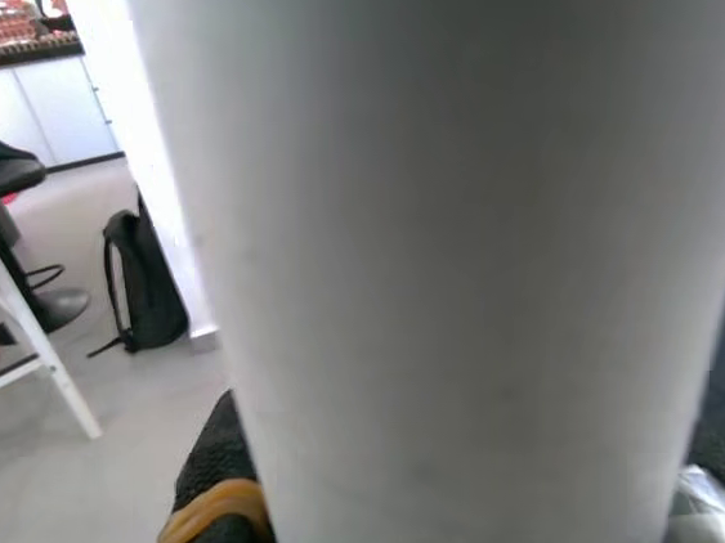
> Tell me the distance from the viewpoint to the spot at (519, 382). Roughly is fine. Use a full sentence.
The spot at (519, 382) appears at a camera distance of 48 millimetres.
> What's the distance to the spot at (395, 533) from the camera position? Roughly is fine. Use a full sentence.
The spot at (395, 533) has a depth from the camera of 60 millimetres.
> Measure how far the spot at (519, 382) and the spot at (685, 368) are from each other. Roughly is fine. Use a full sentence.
Measured in 3D, the distance from the spot at (519, 382) to the spot at (685, 368) is 19 millimetres.
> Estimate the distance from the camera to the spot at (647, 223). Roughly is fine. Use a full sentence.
Along the camera's viewing axis, the spot at (647, 223) is 43 millimetres out.
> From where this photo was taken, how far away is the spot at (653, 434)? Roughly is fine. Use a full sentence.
The estimated depth of the spot at (653, 434) from the camera is 53 millimetres.
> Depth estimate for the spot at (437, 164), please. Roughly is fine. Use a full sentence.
The z-distance from the camera to the spot at (437, 164) is 41 millimetres.
